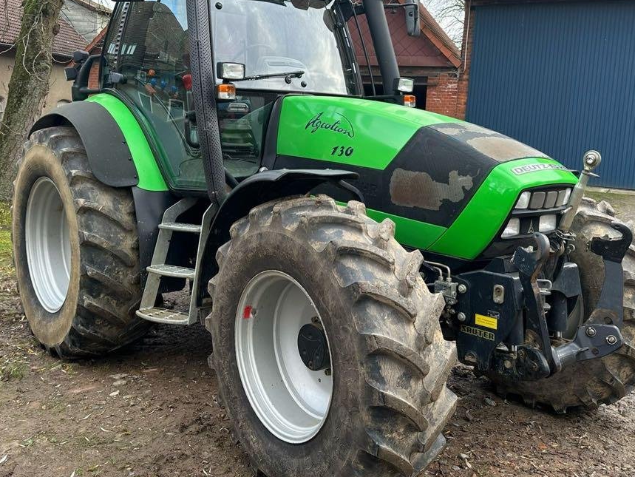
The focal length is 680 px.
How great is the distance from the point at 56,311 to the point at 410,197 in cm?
250

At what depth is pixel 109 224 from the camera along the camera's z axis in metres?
3.88

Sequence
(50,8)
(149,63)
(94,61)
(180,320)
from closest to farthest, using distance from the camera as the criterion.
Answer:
1. (180,320)
2. (149,63)
3. (94,61)
4. (50,8)

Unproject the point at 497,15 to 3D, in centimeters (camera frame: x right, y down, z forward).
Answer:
(388, -481, 1468)

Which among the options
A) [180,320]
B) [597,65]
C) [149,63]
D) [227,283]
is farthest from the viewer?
[597,65]

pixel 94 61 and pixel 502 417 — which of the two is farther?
pixel 94 61

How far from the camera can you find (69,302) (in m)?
4.06

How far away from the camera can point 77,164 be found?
408 cm

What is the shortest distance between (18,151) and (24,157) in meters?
5.67

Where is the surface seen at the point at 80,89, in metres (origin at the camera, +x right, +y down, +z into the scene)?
(-1.79, -1.13, 5.07)

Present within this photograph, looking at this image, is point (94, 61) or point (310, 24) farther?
point (94, 61)

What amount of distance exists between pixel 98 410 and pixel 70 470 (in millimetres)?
611

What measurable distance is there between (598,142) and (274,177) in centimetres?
1319

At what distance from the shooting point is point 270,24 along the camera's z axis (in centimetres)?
380

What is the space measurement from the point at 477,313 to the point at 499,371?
0.28 m

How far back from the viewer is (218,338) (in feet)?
10.1

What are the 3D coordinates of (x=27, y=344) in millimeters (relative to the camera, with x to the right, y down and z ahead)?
(-1930, 703, 4532)

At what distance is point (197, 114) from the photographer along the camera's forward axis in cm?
346

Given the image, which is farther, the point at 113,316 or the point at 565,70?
the point at 565,70

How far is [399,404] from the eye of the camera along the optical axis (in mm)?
2379

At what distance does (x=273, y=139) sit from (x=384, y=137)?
665 mm

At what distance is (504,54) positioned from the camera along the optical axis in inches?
583

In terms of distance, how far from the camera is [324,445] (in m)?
2.62
